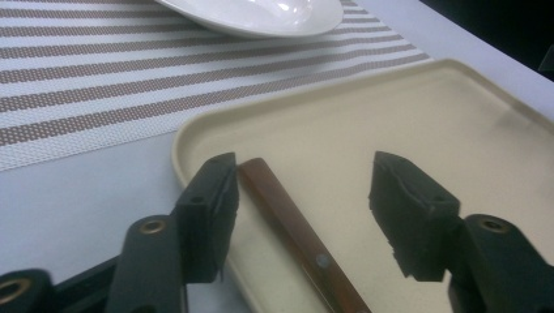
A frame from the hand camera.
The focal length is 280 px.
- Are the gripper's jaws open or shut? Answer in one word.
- Open
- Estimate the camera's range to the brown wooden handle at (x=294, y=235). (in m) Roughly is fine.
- Approximately 0.13 m.
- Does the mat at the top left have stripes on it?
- Yes, the mat has brown and white stripes.
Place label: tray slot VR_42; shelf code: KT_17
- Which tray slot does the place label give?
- Tray slot VR_42
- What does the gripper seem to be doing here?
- Reaching for a brown-handled item
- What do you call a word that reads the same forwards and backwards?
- A palindrome
